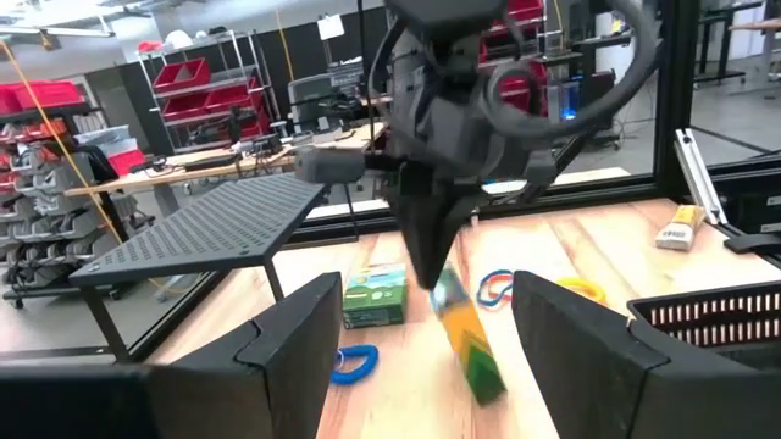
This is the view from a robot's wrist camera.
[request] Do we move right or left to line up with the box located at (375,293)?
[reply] My answer: left.
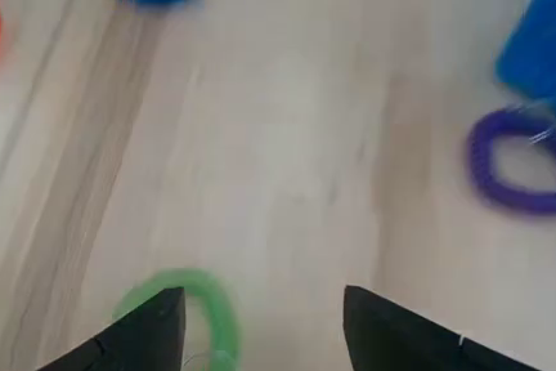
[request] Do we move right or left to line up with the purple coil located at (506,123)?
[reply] My answer: right.
